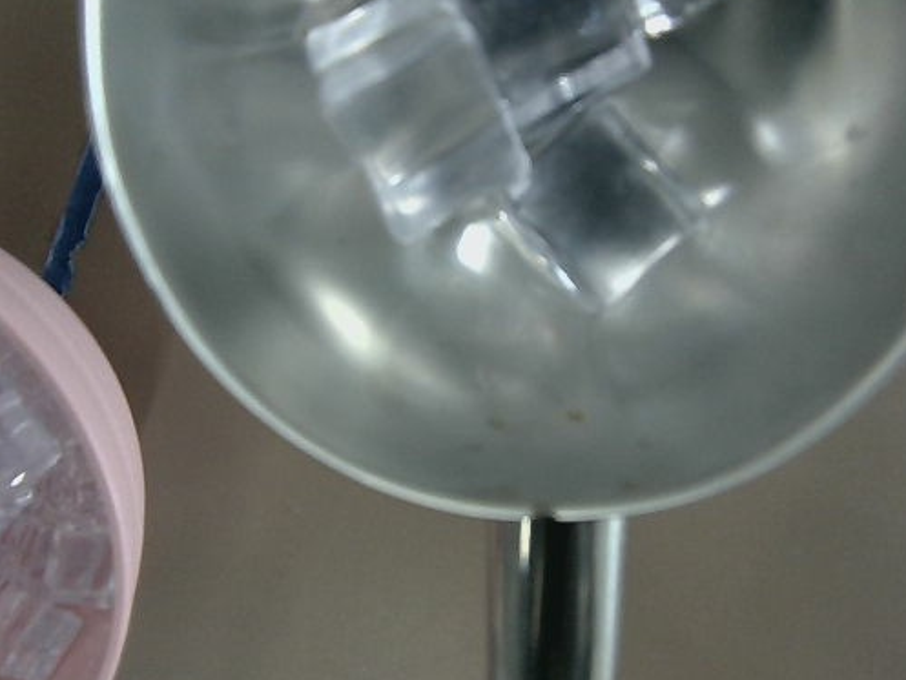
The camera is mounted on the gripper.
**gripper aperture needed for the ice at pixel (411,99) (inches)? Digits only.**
1.1

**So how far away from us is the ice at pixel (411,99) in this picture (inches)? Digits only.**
5.6

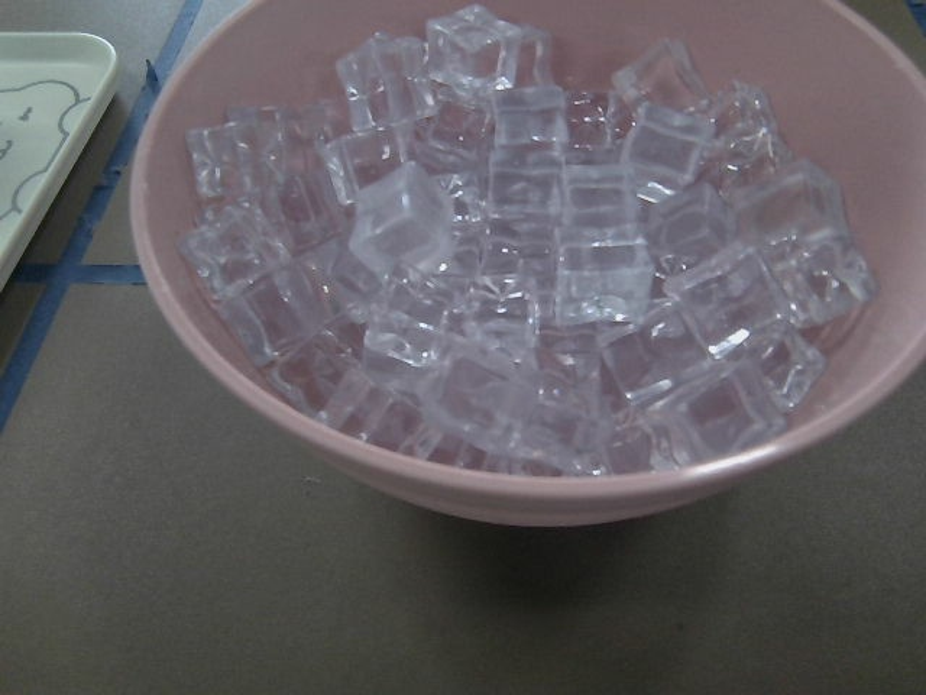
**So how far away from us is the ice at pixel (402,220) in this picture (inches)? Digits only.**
6.8

